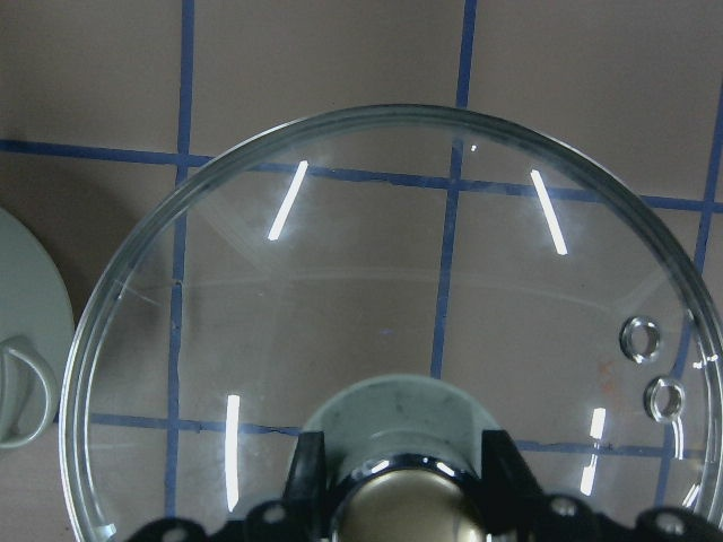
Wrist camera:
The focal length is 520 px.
Pixel [368, 49] appears at a camera distance of 0.441 meters.
Pixel [89, 131] appears at a camera distance of 0.441 meters.
Pixel [478, 85] appears at a camera distance of 0.448 meters.
Pixel [395, 230] appears at a camera distance of 0.453 meters.
Pixel [318, 128] appears at a camera distance of 0.186 meters.
Pixel [505, 480] appears at a camera distance of 0.131 meters.
